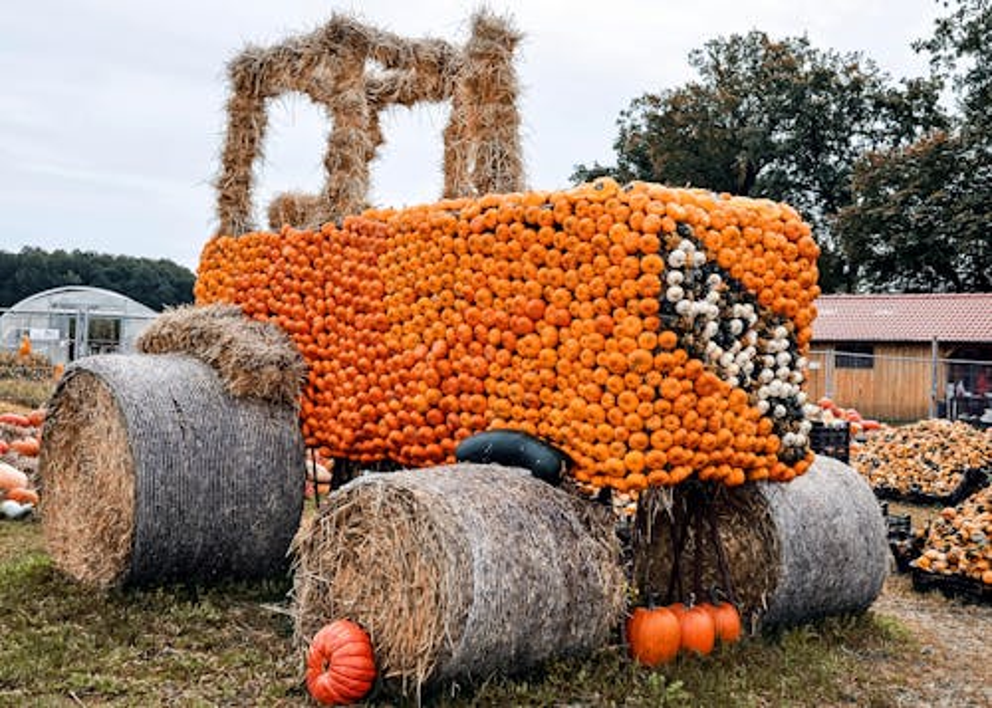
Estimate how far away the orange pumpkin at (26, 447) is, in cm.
1161.3
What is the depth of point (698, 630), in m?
5.457
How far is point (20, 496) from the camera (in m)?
9.453
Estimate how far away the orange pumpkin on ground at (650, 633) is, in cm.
534.8
